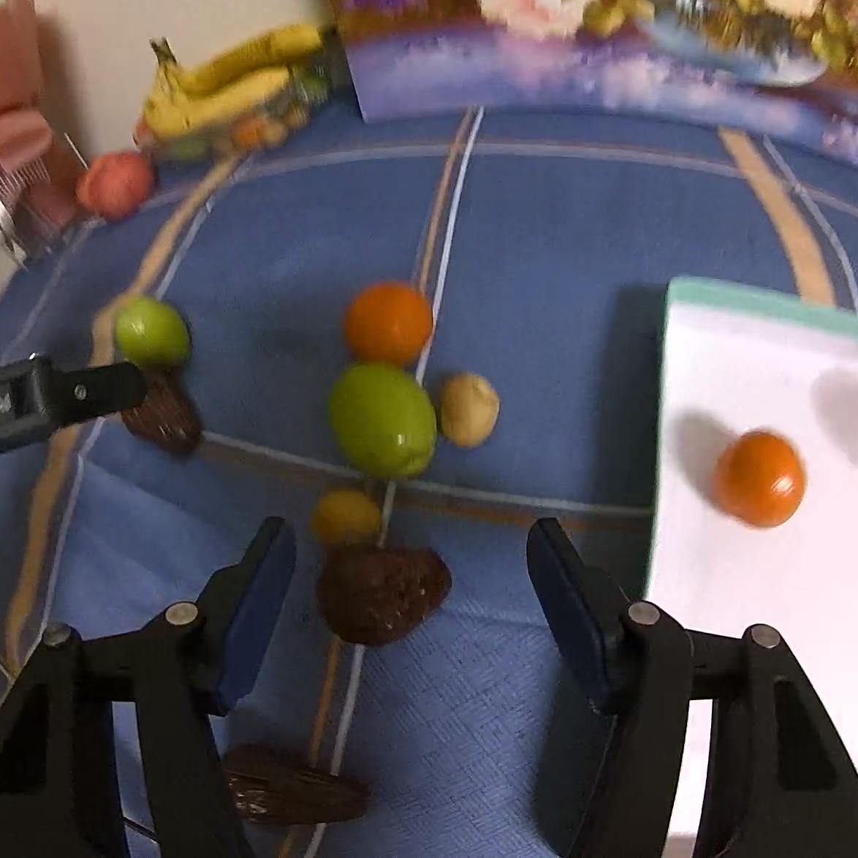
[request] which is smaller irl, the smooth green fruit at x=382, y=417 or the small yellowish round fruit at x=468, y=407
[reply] The small yellowish round fruit
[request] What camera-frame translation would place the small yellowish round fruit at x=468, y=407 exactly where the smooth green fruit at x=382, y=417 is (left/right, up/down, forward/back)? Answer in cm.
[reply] Left: 3.1 cm, then down: 0.4 cm, then back: 0.9 cm
